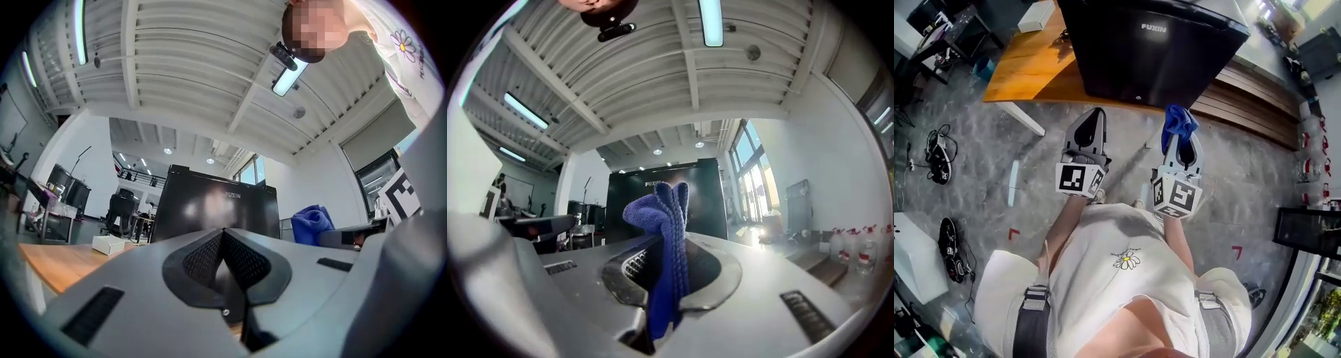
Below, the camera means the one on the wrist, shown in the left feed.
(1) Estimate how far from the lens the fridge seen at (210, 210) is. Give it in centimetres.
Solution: ~28.5 centimetres
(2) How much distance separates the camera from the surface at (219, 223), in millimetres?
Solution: ~277 millimetres
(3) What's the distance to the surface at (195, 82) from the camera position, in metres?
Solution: ~1.276 metres
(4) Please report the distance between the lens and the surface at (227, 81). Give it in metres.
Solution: ~1.255 metres
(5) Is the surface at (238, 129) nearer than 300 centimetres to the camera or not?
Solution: yep
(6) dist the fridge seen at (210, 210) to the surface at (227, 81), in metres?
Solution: ~1.795 metres
